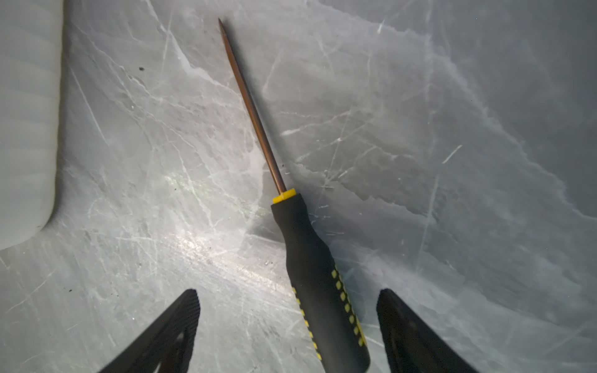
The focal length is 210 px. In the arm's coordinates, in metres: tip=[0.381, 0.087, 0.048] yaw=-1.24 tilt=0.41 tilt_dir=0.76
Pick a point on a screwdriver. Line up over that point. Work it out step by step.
Screwdriver: at (332, 323)
Spot straight below the gripper: (294, 284)
Offset right in the image ≈ 0.019 m
Offset up in the image ≈ -0.016 m
Image right, in the arm's axes = (cos(yaw), sin(yaw)) = (cos(-1.24), sin(-1.24)) = (0.325, -0.946)
Image up, in the arm's axes = (-sin(yaw), cos(yaw)) = (0.946, 0.325)
Move = offset right × image right + offset up × image up = 0.019 × (0.325, -0.946) + (-0.016) × (0.946, 0.325) = (-0.009, -0.023) m
Goal = tip + move = (0.381, 0.087) + (-0.009, -0.023) = (0.372, 0.064) m
Length of the move = √((-0.009)² + (-0.023)²) = 0.025 m
Already lined up (within 0.02 m)? 0.025 ≥ 0.02, so no
